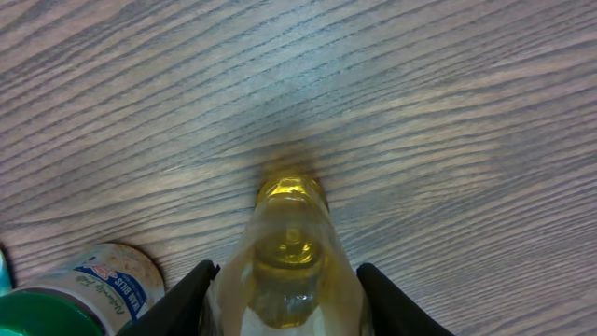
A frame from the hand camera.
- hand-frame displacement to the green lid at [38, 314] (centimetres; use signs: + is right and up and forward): -10.5, -3.5, +1.4
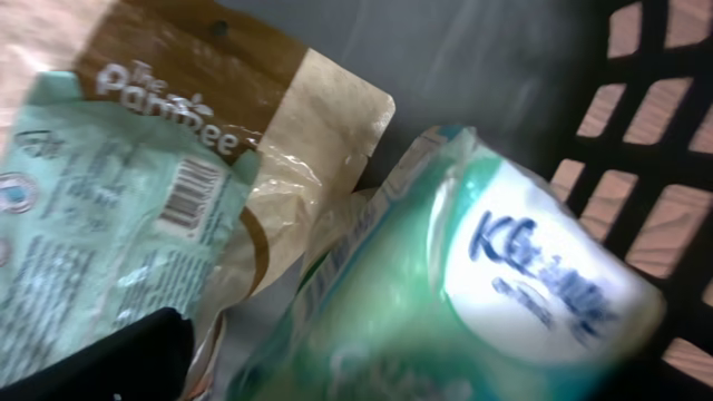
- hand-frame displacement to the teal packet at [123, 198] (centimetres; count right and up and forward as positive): -7.9, +1.9, +4.0
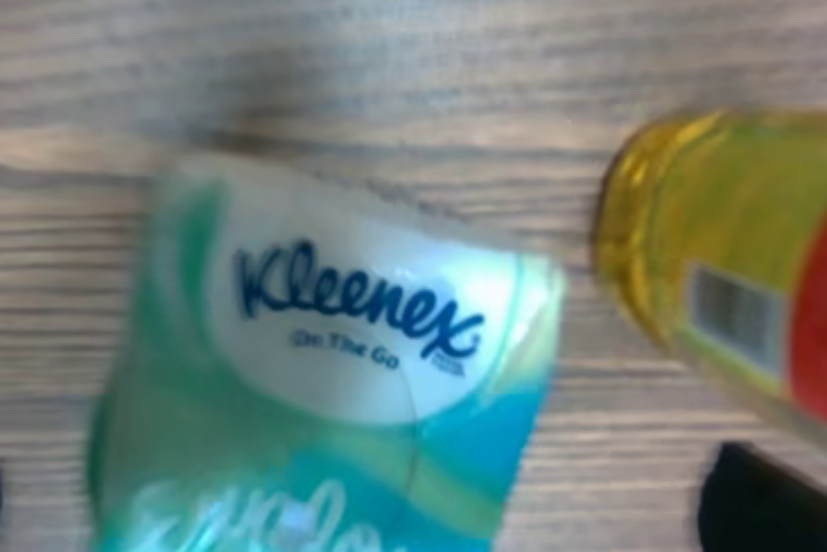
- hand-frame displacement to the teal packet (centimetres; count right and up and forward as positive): +0.2, +1.7, -0.3
